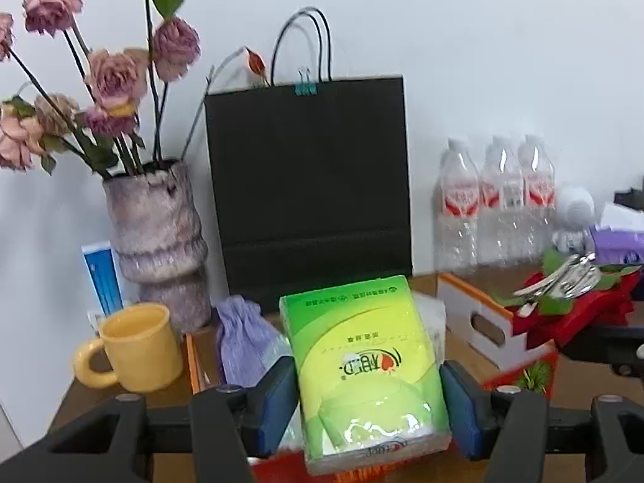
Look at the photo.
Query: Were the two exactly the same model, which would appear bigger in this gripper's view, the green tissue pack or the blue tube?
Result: The green tissue pack.
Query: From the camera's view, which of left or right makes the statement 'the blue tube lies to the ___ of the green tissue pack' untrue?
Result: Right.
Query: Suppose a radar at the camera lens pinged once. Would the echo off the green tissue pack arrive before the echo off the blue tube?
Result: Yes.
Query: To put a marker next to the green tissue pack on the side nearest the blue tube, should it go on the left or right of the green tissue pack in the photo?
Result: Left.
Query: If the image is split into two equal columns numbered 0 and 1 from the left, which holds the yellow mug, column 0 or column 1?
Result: Column 0.
